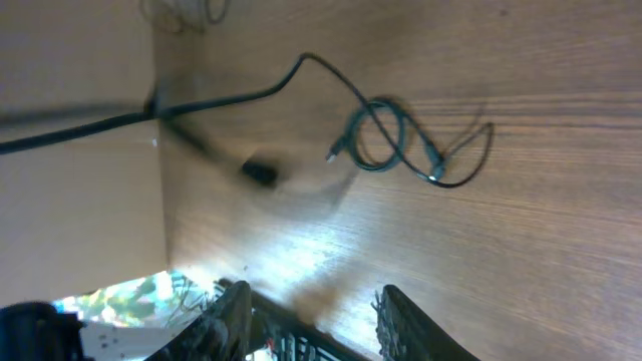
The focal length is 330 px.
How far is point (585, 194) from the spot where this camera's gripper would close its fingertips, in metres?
0.283

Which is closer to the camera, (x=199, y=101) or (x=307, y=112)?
(x=307, y=112)

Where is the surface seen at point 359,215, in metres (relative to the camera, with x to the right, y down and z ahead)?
(0.056, 0.047, 0.445)

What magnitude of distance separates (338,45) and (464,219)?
27.7 cm

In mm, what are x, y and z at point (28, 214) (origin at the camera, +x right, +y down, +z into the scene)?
(-699, 81, 778)

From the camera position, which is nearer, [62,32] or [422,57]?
[422,57]

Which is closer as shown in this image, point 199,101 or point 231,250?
point 231,250

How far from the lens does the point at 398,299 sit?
0.263ft

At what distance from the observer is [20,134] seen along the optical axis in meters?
0.758

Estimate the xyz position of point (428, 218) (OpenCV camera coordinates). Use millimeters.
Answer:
(126, 43, 371)

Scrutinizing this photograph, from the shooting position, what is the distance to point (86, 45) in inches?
32.57

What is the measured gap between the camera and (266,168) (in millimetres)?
591

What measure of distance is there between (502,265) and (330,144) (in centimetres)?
26.1

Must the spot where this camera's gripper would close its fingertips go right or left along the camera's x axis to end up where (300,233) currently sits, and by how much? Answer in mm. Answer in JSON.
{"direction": "left", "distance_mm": 29}

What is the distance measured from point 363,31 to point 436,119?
0.503ft

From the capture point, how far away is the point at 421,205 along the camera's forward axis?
377mm

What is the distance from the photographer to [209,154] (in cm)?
74.8

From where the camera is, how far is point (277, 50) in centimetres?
53.9

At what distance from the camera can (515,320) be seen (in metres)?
0.316

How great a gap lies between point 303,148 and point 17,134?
0.722m

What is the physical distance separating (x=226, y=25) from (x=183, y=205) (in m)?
0.485

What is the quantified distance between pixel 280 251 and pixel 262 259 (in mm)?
64

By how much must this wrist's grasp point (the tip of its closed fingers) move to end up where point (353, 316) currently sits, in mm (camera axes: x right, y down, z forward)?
(51, 162, 375)

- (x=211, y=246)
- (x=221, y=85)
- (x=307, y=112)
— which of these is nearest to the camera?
(x=307, y=112)

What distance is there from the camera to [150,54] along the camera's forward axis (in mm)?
934

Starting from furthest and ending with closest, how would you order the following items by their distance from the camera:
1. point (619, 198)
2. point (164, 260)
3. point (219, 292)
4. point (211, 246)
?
point (164, 260) → point (211, 246) → point (219, 292) → point (619, 198)

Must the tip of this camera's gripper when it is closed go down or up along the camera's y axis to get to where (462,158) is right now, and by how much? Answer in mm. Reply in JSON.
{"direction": "up", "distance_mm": 57}
